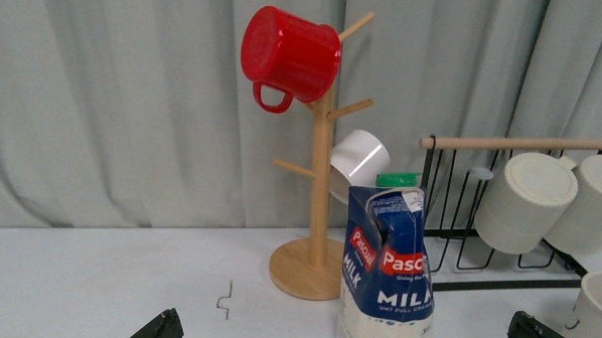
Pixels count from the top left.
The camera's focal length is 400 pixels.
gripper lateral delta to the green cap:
Right: 6.4 cm
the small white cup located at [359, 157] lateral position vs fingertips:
Right: 6.0 cm
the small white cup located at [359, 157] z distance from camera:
46.4 cm
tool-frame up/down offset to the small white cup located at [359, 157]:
Down: 9.1 cm
